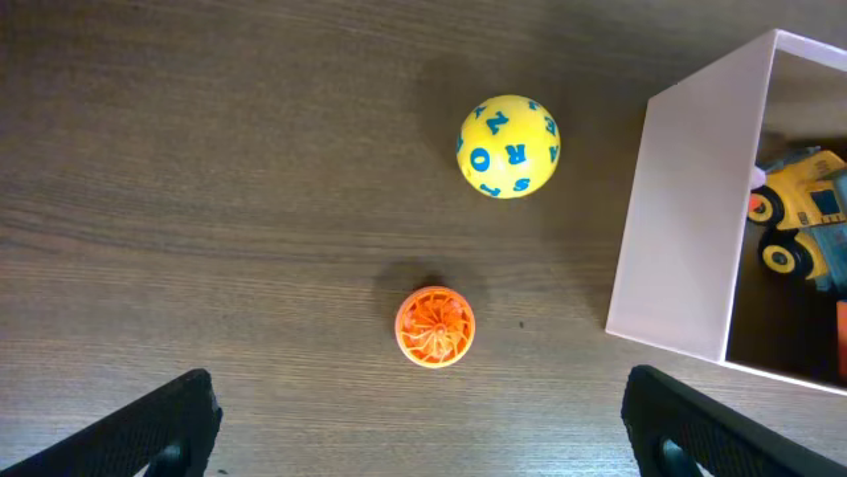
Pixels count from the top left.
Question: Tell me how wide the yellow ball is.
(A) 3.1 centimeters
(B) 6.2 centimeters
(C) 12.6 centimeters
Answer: (B) 6.2 centimeters

